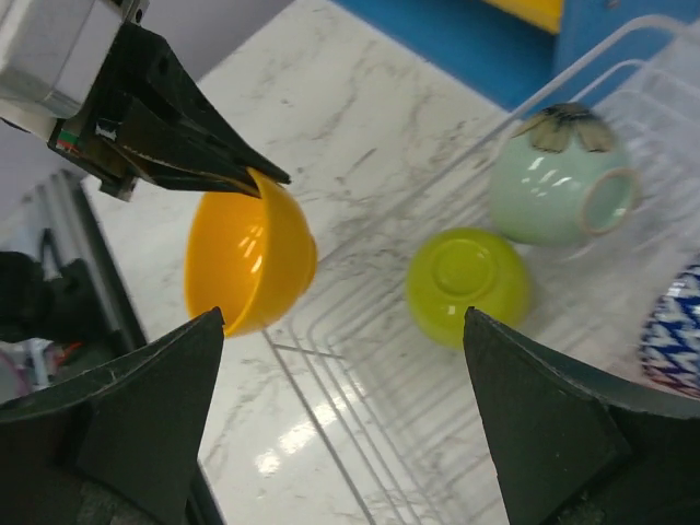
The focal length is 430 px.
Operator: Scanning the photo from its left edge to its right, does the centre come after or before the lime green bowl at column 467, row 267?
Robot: before
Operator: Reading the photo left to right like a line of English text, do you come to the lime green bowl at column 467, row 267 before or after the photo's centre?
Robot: after
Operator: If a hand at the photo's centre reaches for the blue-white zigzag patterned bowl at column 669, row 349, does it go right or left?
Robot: right
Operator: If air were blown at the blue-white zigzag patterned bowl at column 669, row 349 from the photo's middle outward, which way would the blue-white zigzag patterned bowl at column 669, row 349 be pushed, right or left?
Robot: right
